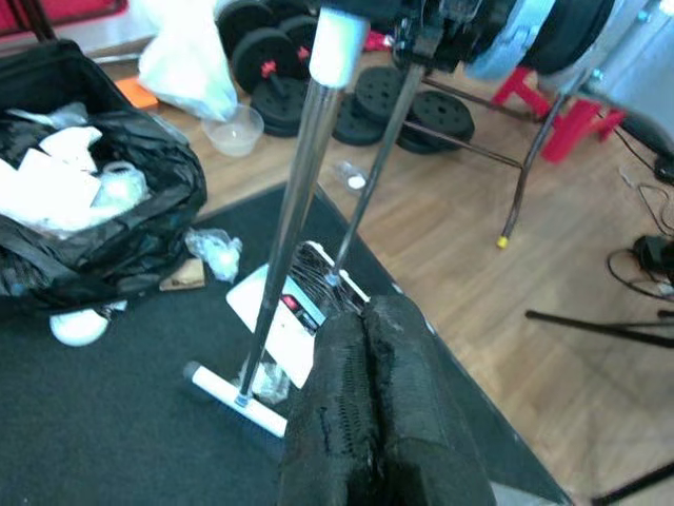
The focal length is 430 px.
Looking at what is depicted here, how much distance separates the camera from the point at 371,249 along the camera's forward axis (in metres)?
1.028

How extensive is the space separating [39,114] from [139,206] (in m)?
0.300

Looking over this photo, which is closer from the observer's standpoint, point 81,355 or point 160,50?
point 81,355

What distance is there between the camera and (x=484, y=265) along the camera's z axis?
1072 mm

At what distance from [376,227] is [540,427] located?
57.2cm

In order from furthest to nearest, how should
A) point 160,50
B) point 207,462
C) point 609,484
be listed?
point 160,50 > point 609,484 > point 207,462

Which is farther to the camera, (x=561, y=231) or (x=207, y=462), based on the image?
(x=561, y=231)

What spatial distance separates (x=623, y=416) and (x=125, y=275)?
1.097m

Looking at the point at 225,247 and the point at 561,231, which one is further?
the point at 561,231

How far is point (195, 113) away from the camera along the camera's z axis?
111.6cm

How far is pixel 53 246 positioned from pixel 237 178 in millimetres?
456

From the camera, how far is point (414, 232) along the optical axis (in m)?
1.079

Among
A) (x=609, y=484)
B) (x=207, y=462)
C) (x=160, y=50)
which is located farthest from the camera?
(x=160, y=50)

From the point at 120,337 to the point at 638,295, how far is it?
1.237 m

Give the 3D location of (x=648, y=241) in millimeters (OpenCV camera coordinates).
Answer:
(836, -20, 1163)

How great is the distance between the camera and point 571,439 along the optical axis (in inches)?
35.36

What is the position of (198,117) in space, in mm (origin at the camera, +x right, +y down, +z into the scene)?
(-383, -351, 1134)

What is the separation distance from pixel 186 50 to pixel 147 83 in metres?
0.129

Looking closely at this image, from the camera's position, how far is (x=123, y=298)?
81.7 centimetres

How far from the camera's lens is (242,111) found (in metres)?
1.128

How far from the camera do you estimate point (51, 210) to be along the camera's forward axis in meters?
0.762

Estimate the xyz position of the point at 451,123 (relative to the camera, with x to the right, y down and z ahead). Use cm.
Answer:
(30.1, -34.7, 118.0)

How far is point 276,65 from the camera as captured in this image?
116.7 centimetres
